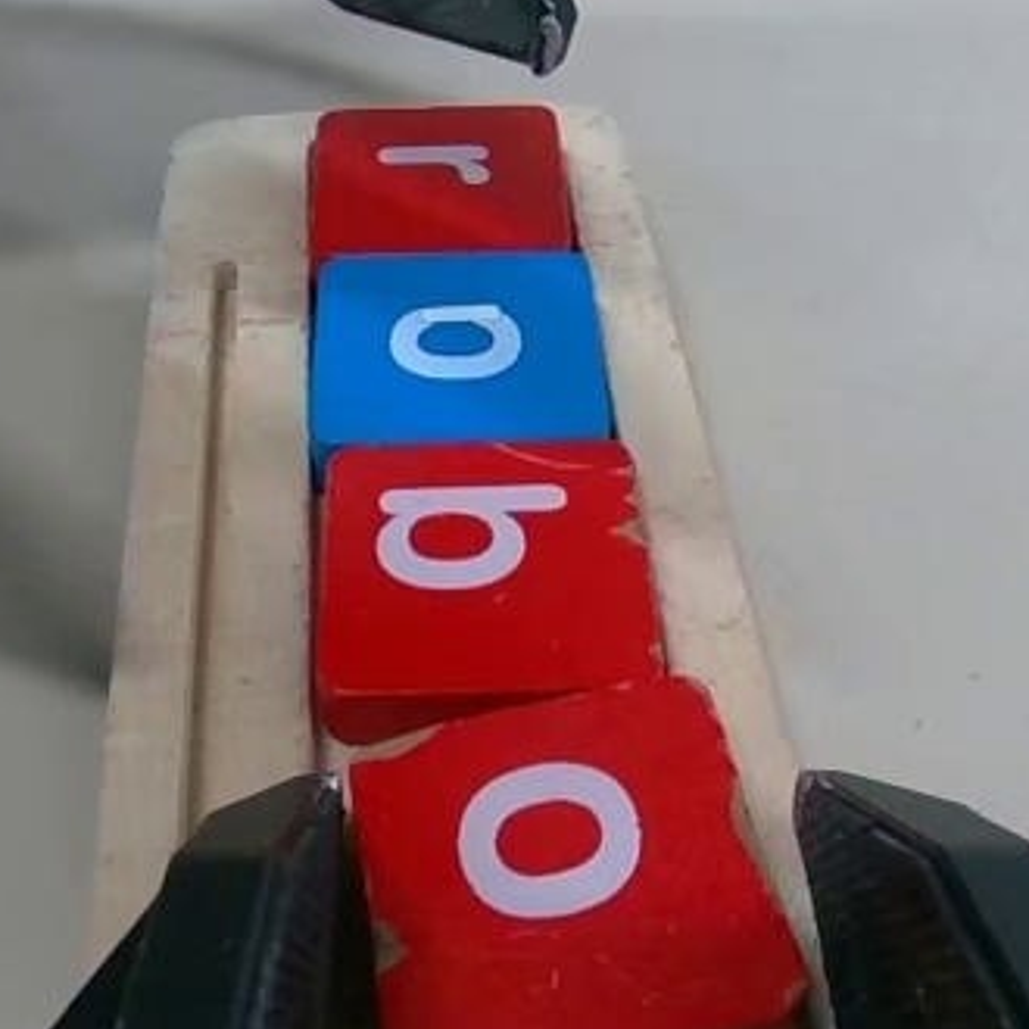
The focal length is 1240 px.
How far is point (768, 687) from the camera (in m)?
0.113
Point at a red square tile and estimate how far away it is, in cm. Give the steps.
Pixel: (400, 176)
Edge pixels: (312, 191), (561, 171)
Size in pixels = √((561 − 312)² + (191 − 171)²) = 250 px
Actual size ≈ 3.0 cm
Distance from the camera = focal length × actual size / size in pixels = 1240 × 3.0 / 250 = 14.9 cm
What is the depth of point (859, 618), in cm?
12.3
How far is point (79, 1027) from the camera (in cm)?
6.8
